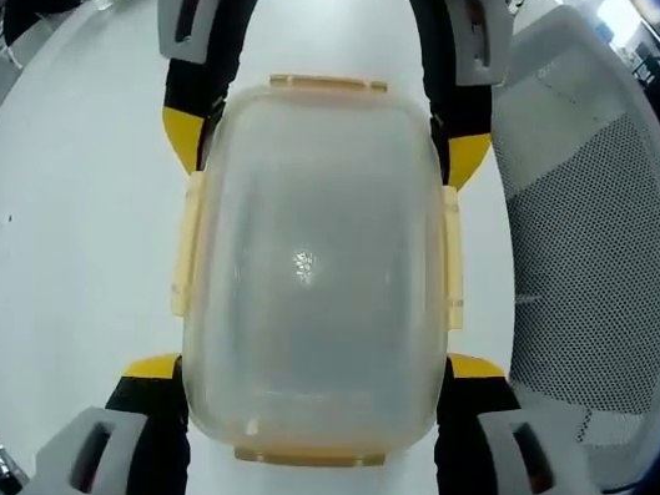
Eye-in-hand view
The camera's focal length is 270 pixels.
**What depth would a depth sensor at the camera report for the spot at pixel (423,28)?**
6.9 centimeters

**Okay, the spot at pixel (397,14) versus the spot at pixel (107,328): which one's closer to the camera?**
The spot at pixel (107,328)

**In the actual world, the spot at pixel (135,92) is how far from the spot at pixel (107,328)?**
25.1 centimeters

